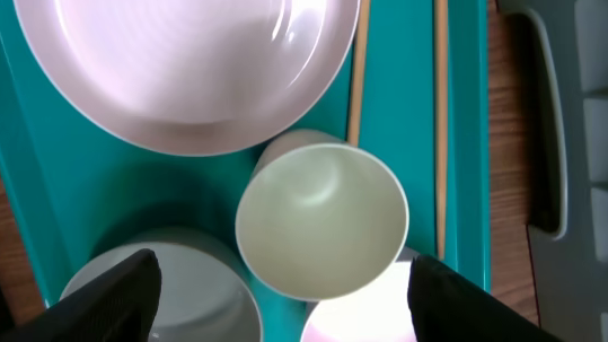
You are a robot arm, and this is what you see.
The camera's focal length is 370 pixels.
If the two vertical halves of the frame changed places, would the part of the white plate near (184, 27) be found to the left of the centre line?
No
Which side edge of the frame is the white plate near (184, 27) closest to: right or left?
Left
